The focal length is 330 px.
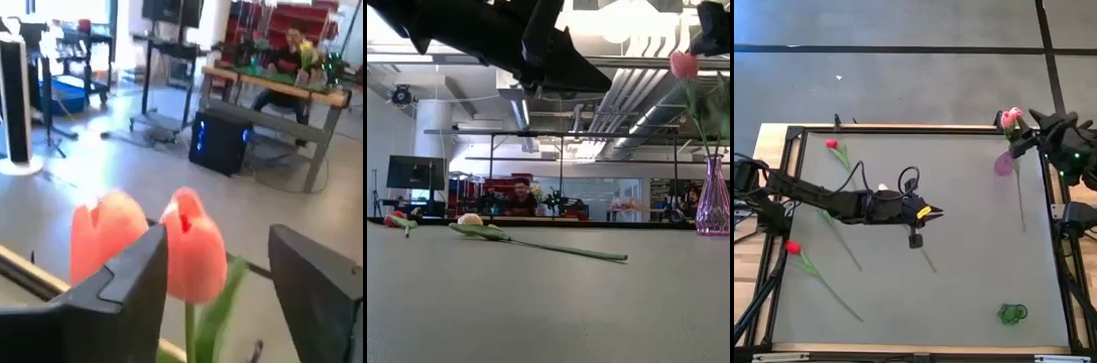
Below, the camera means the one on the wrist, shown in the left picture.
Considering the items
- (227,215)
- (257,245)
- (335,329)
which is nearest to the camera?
(335,329)

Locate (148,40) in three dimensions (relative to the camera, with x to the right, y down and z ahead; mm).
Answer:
(-321, -1403, 3257)

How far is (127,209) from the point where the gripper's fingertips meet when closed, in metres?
0.037

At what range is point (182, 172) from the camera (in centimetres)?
297.8

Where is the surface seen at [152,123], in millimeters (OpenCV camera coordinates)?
(-309, -633, 3602)

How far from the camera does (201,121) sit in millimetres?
3005

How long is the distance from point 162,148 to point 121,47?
91.97 inches

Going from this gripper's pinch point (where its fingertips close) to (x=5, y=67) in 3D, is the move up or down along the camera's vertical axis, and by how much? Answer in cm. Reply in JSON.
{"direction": "up", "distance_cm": 75.3}

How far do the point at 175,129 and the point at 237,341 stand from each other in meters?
2.439

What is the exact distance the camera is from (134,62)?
5195mm

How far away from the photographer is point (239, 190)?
9.407ft

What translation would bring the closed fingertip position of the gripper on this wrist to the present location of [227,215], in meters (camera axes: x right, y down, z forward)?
(0.333, 0.236, 2.357)

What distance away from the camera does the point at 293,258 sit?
8.4 centimetres

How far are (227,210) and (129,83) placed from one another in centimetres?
355.7

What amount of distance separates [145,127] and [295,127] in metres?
1.705

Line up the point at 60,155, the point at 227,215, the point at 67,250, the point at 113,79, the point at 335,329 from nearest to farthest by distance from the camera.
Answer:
the point at 335,329 → the point at 67,250 → the point at 227,215 → the point at 60,155 → the point at 113,79

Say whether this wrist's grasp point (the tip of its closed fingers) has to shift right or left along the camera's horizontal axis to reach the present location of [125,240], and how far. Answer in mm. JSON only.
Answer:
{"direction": "left", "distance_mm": 34}

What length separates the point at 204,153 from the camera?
3.116 meters

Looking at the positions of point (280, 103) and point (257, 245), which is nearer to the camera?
point (257, 245)

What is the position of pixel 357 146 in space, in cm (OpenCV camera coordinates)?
(251.0, -49.6, 455.4)

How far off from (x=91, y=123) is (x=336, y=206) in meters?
2.683

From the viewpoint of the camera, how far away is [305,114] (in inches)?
117.06

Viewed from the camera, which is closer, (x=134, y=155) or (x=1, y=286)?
(x=1, y=286)

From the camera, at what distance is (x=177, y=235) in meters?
0.116

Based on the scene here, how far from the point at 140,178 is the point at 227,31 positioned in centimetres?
208.2

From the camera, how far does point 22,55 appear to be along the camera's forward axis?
2.167 m

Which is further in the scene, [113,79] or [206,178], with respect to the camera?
[113,79]
